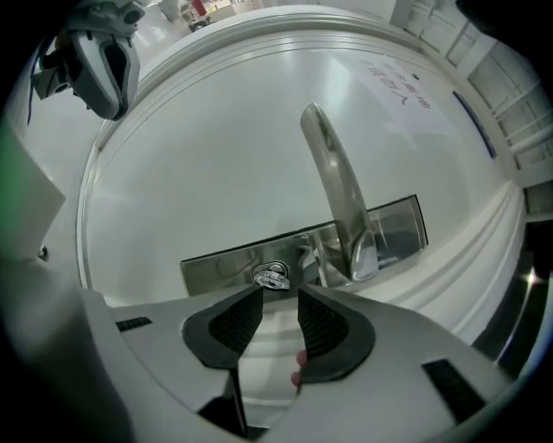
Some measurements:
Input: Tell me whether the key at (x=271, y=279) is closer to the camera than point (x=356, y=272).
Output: nope
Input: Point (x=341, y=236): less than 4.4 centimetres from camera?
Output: nope
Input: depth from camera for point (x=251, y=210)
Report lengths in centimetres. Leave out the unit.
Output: 15.3
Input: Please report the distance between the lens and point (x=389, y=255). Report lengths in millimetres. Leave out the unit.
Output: 118
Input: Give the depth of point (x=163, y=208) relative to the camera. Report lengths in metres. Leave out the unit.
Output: 0.171
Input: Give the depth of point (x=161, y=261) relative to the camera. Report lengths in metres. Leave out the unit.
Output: 0.163
